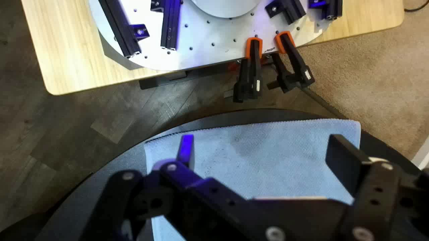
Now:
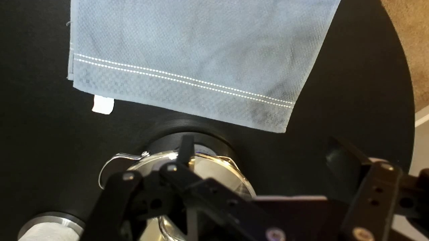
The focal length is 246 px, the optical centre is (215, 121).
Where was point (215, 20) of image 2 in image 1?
hidden
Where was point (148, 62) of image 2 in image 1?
out of view
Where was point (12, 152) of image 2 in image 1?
out of view
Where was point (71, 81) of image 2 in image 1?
out of view
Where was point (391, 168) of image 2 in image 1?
on the gripper
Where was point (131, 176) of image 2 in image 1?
on the gripper
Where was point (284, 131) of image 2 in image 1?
out of view
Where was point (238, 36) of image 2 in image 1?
hidden
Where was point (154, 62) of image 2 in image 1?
out of view
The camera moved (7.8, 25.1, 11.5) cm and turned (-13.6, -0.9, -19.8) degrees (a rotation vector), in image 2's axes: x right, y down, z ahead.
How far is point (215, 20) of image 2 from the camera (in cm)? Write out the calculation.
Same point in image 1: hidden, so can't triangulate
Depth by eye ≈ 41.6 cm
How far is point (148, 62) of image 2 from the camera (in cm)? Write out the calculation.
Same point in image 1: out of view, so can't triangulate
Depth by eye ≈ 43.7 cm
